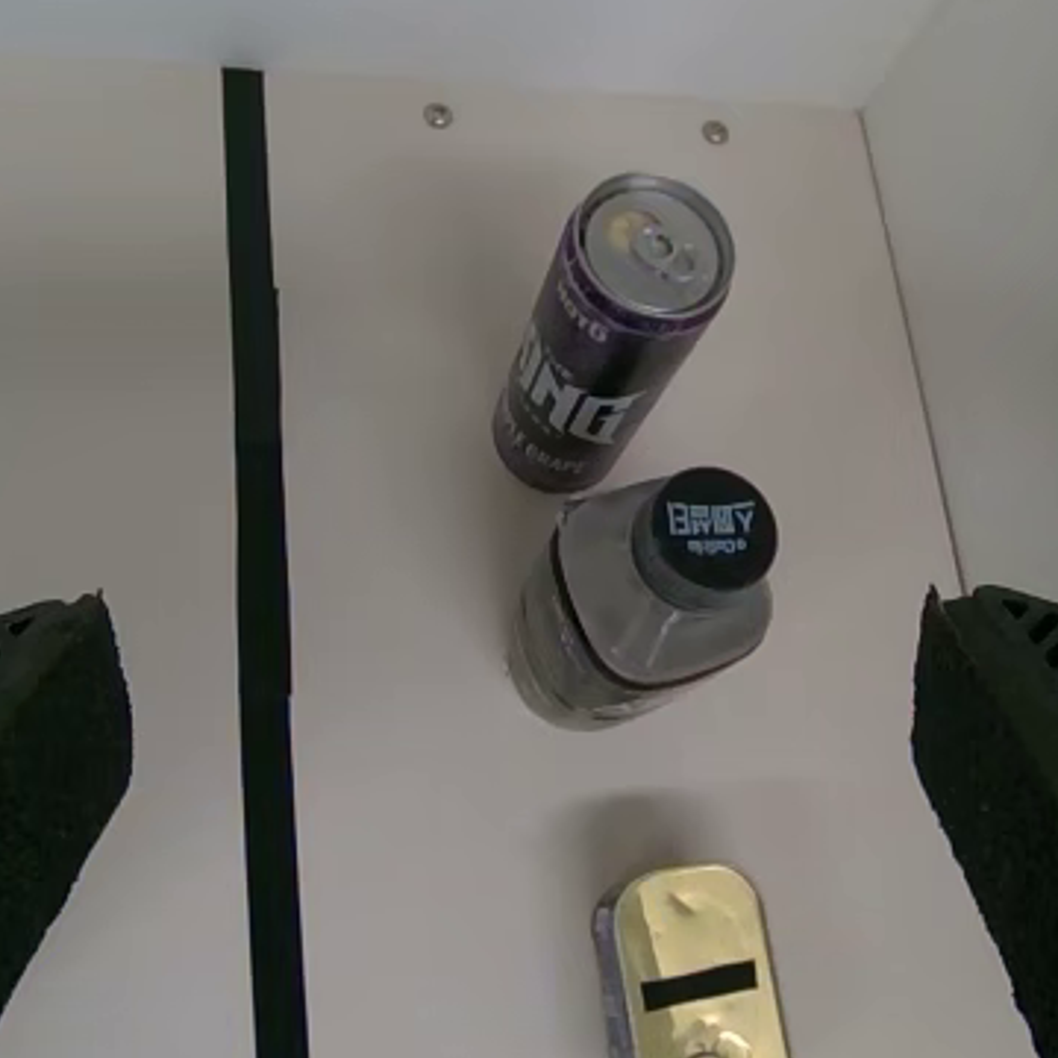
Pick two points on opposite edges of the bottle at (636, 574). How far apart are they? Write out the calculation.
Physical size ≈ 6.7 cm
Opposite edges: (614, 493), (670, 697)
Size in the image = sqrt((670 - 614)^2 + (697 - 493)^2) = 212 px
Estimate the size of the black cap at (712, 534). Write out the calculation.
Physical size ≈ 3.7 cm
Opposite edges: (712, 468), (712, 592)
Size in the image = 592 - 468 = 124 px
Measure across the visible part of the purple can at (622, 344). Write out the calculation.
Physical size ≈ 5.3 cm
Opposite edges: (542, 290), (671, 378)
Size in the image = sqrt((671 - 542)^2 + (378 - 290)^2) = 156 px
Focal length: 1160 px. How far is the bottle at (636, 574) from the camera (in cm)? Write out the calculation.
Distance = focal length * physical size / size in the image = 1160 * 6.7 / 212 = 36.7 cm
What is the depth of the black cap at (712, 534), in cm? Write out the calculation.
Distance = focal length * physical size / size in the image = 1160 * 3.7 / 124 = 34.6 cm
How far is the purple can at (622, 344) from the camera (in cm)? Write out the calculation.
Distance = focal length * physical size / size in the image = 1160 * 5.3 / 156 = 39.4 cm
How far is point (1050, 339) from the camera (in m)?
0.48
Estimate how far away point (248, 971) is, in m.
0.41
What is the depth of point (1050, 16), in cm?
46.6
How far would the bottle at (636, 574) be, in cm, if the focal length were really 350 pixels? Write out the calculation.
Distance = focal length * physical size / size in the image = 350 * 6.7 / 212 = 11.1 cm
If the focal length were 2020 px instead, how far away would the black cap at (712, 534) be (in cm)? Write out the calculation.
Distance = focal length * physical size / size in the image = 2020 * 3.7 / 124 = 60.3 cm
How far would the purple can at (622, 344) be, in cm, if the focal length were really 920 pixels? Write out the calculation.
Distance = focal length * physical size / size in the image = 920 * 5.3 / 156 = 31.3 cm
